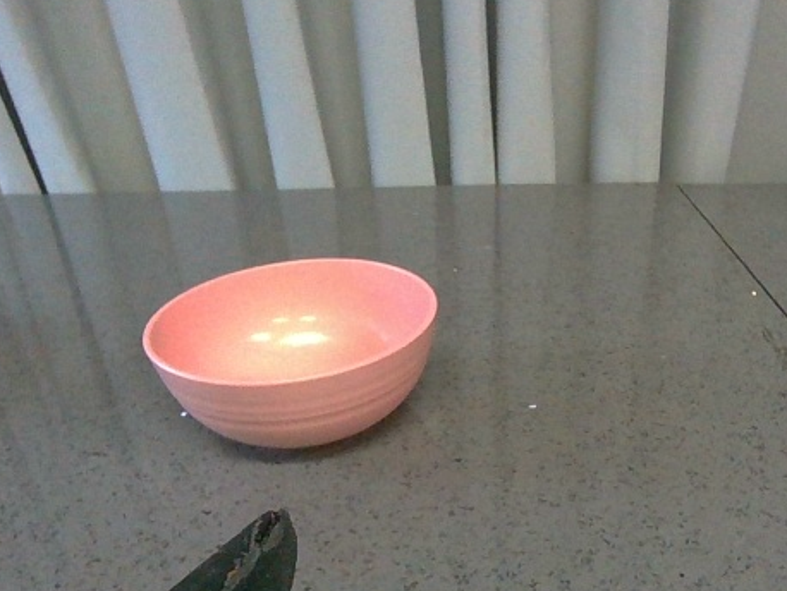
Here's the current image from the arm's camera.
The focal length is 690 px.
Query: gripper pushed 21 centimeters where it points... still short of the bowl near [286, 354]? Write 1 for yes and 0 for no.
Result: 1
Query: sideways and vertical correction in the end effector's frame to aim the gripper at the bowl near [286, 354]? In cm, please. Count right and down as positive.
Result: -12.8, 11.8
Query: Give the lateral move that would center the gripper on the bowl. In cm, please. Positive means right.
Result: -12.8
